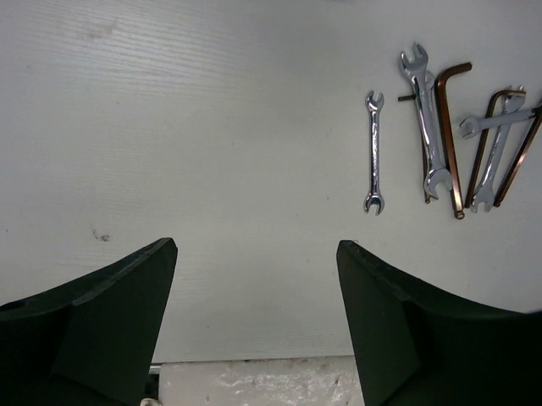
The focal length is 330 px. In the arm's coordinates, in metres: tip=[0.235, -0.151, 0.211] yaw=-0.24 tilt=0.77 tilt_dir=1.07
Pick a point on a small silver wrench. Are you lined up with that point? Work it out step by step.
Small silver wrench: pixel (512, 103)
Where the gripper would land if it went straight down: (215, 198)
Gap right in the picture ≈ 0.349 m
Gap up in the picture ≈ 0.107 m
Picture right, in the arm's axes = (cos(yaw), sin(yaw)) = (cos(-0.24), sin(-0.24)) = (0.971, -0.238)
Picture up, in the arm's axes = (-sin(yaw), cos(yaw)) = (0.238, 0.971)
Move = gap right * picture right + gap up * picture up = 0.349 * (0.971, -0.238) + 0.107 * (0.238, 0.971) = (0.364, 0.021) m
New position = tip + move = (0.235, -0.151) + (0.364, 0.021) = (0.599, -0.130) m
Distance to move = sqrt(0.364^2 + 0.021^2) = 0.365 m
Lined up (within 0.02 m)? 0.365 >= 0.02, so no
